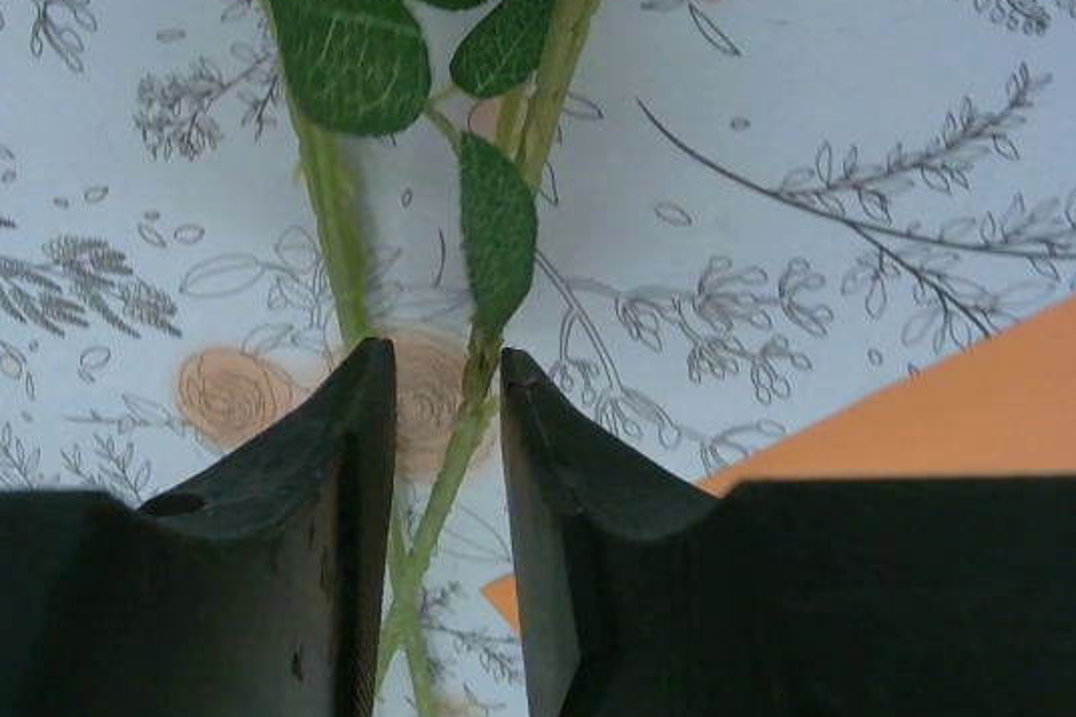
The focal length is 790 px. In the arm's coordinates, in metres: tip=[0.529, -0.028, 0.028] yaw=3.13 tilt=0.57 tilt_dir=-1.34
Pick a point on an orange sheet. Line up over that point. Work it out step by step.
Orange sheet: pixel (1000, 408)
Going straight down, the gripper lands at: (455, 331)
Error right in the image ≈ 0.104 m
Error up in the image ≈ -0.009 m
Image right, in the arm's axes = (cos(yaw), sin(yaw)) = (cos(3.13), sin(3.13)) = (-1.000, 0.012)
Image up, in the arm's axes = (-sin(yaw), cos(yaw)) = (-0.012, -1.000)
Move = error right · image right + error up · image up = 0.104 · (-1.000, 0.012) + (-0.009) · (-0.012, -1.000) = (-0.104, 0.010) m
Target = tip + move = (0.529, -0.028) + (-0.104, 0.010) = (0.425, -0.018) m
Distance to move = √((-0.104)² + 0.010²) = 0.104 m
Lined up already (within 0.02 m)? 0.104 ≥ 0.02, so no
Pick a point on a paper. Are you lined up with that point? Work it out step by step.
Paper: pixel (814, 187)
Going straight down, the gripper lands at: (455, 331)
Error right in the image ≈ 0.065 m
Error up in the image ≈ 0.033 m
Image right, in the arm's axes = (cos(yaw), sin(yaw)) = (cos(3.13), sin(3.13)) = (-1.000, 0.012)
Image up, in the arm's axes = (-sin(yaw), cos(yaw)) = (-0.012, -1.000)
Move = error right · image right + error up · image up = 0.065 · (-1.000, 0.012) + 0.033 · (-0.012, -1.000) = (-0.065, -0.032) m
Target = tip + move = (0.529, -0.028) + (-0.065, -0.032) = (0.464, -0.060) m
Distance to move = √((-0.065)² + (-0.032)²) = 0.072 m
Lined up (within 0.02 m)? 0.072 ≥ 0.02, so no
